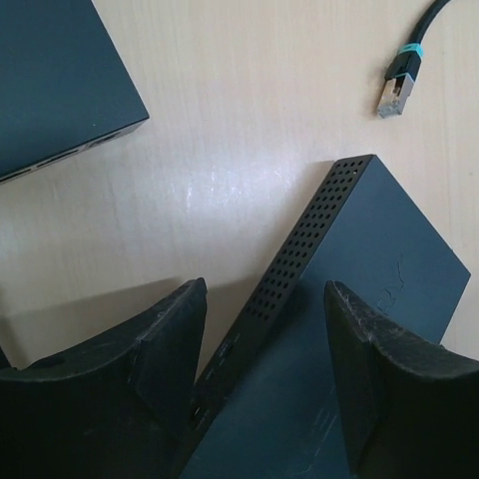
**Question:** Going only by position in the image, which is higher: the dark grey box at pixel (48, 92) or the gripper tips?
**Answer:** the dark grey box at pixel (48, 92)

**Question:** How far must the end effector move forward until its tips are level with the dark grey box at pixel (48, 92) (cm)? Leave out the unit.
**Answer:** 2.0

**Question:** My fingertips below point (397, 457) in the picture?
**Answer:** no

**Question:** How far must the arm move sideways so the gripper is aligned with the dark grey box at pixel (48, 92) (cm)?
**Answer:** left by 5.9

